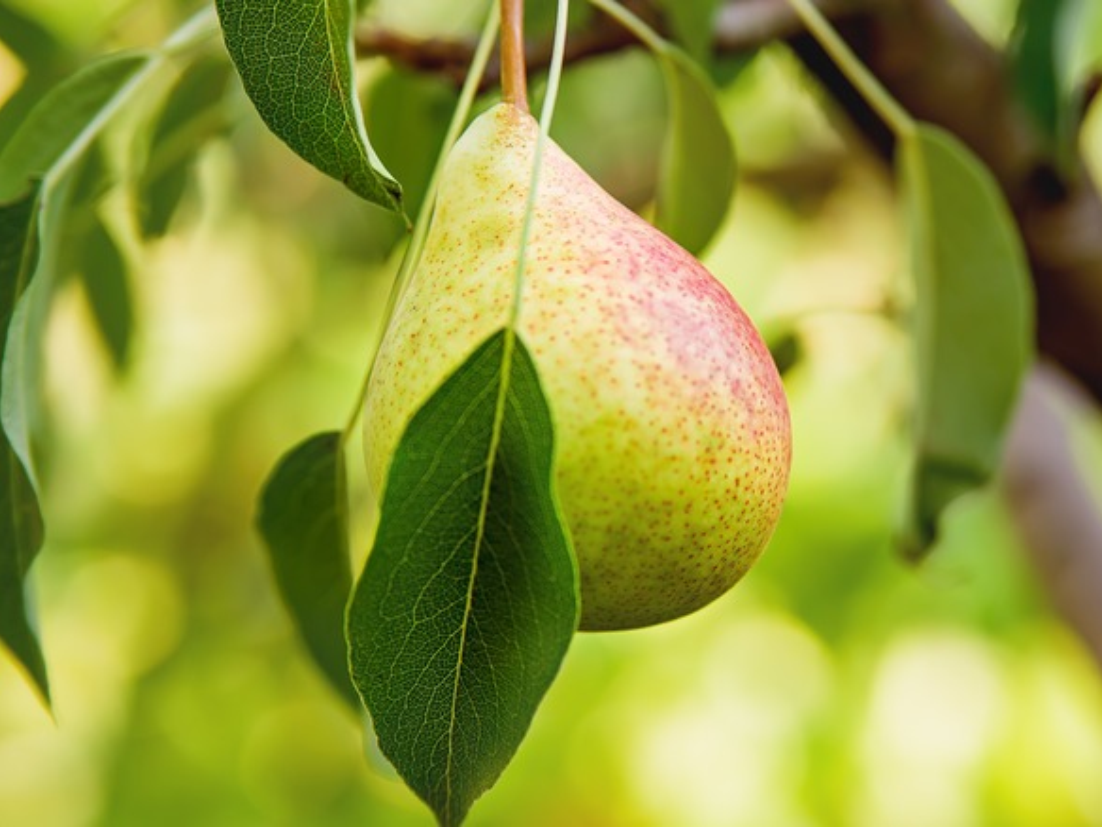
I need the width of the pear seen at (599, 372). Measure in cm. Number only.
Answer:
6.3
What's the range from the camera to the pear seen at (599, 372)? Measure in cm. Number only.
Answer:
38.9
